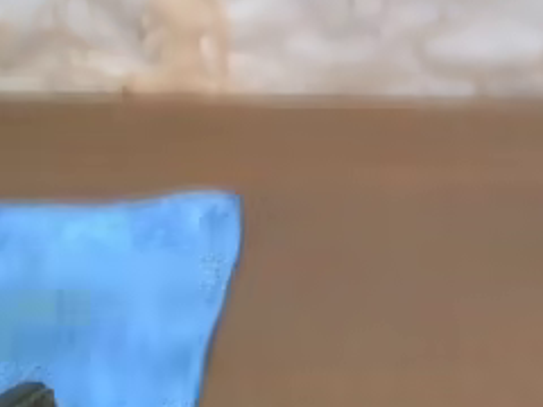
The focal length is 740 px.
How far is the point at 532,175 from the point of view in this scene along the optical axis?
49.7cm

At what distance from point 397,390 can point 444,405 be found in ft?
0.08

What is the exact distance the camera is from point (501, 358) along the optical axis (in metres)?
0.35

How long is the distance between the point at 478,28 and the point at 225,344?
359 millimetres

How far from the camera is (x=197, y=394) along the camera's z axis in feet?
1.13

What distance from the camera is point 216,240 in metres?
0.43

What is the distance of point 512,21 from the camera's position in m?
0.58

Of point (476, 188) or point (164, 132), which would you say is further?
point (164, 132)

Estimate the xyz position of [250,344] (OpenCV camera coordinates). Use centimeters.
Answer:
(-0.9, 6.9, 37.0)

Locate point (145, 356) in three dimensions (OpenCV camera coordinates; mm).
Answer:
(-56, 71, 364)

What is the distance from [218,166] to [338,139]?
0.09m

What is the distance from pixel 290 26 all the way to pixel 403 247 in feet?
0.82

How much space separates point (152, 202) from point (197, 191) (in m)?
0.04

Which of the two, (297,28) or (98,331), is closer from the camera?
(98,331)

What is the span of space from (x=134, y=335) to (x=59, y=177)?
0.18m

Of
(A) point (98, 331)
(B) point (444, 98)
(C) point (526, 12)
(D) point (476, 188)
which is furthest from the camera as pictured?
(B) point (444, 98)

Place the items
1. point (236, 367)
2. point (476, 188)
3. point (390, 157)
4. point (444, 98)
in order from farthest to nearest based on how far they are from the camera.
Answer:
1. point (444, 98)
2. point (390, 157)
3. point (476, 188)
4. point (236, 367)

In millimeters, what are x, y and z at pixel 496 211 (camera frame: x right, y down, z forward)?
(145, 6, 459)

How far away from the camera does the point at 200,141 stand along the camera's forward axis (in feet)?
1.84

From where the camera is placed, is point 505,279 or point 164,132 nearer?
point 505,279

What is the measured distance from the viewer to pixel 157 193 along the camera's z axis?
49.8 centimetres

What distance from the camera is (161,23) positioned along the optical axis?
61.2cm

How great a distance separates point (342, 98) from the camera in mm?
620
